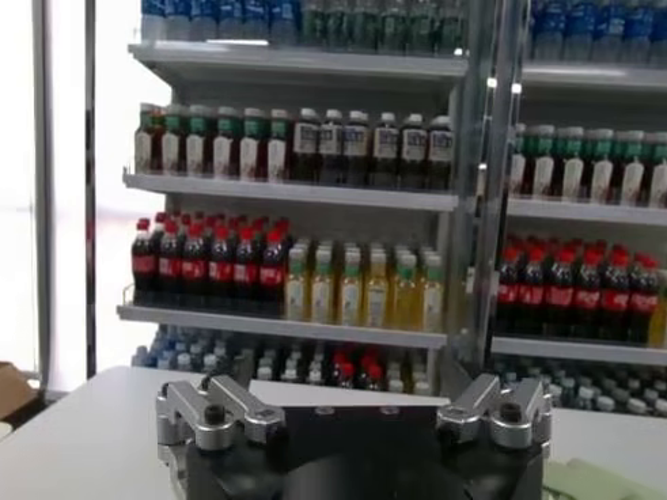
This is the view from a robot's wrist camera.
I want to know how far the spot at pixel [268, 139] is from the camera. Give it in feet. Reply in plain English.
Measured from the camera, the spot at pixel [268, 139] is 4.0 feet away.
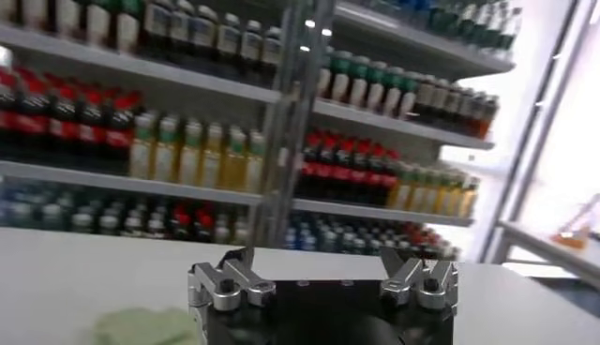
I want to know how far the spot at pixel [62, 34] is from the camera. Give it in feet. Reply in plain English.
Measured from the camera, the spot at pixel [62, 34] is 2.8 feet away.
